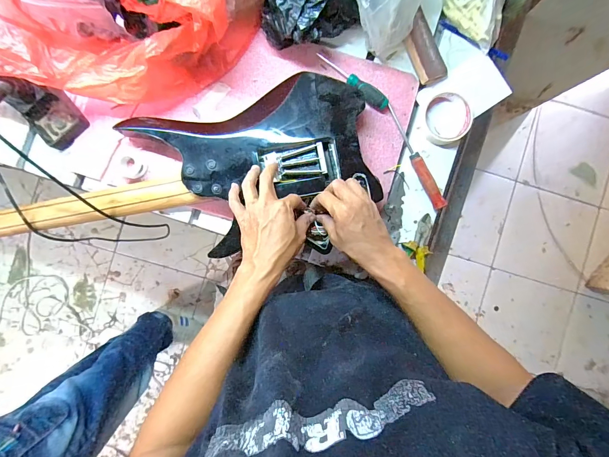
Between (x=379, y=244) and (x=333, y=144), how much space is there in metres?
0.18

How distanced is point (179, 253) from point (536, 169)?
1.54 m

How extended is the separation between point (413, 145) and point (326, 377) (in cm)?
43.0

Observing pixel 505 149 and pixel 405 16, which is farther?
pixel 505 149

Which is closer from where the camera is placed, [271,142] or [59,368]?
[271,142]

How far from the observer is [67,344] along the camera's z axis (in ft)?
4.17

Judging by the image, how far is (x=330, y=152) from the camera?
1.652 ft

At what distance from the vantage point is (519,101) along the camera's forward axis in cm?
121.2

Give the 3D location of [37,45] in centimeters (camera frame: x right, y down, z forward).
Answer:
(-41.6, -28.6, 48.1)

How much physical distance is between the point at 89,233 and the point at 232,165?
1156 millimetres

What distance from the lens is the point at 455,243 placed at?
133.7 centimetres

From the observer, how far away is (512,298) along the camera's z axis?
4.382 feet

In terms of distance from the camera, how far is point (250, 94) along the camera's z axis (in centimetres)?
53.1

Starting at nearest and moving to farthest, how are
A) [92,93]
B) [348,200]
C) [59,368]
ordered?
[348,200], [92,93], [59,368]

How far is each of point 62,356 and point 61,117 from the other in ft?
3.89

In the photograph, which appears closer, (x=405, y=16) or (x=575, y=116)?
(x=405, y=16)

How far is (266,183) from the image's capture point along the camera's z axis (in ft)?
1.42

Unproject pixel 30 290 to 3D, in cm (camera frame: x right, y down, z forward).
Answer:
(-113.6, 25.8, 127.8)

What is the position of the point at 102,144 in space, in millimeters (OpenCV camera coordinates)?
(-345, -144, 526)

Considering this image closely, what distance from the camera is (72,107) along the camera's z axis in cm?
51.8

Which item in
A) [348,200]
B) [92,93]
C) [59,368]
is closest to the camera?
[348,200]

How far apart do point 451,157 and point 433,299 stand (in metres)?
0.28

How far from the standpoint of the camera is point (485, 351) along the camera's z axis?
0.38 m
